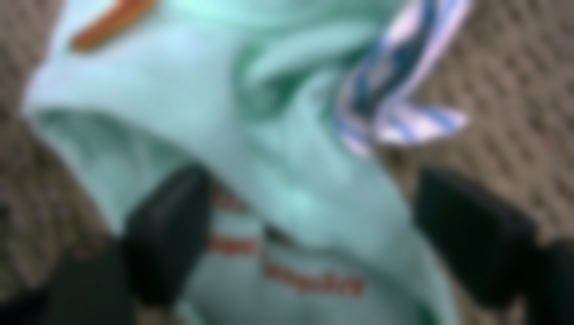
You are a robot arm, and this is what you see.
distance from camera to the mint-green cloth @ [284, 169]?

About 9.8 cm.

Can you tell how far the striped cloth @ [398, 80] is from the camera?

Around 10.2 cm.

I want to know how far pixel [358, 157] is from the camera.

About 9.8 cm from the camera.

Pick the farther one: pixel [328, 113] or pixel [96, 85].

Looks like pixel [328, 113].

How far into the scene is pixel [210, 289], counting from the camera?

Close to 9.2 cm.

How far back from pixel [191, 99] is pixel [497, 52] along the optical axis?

4.4 cm, approximately.

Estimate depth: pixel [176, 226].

7.1 cm, roughly.

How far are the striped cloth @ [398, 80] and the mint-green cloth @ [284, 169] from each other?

About 5.0 cm apart.

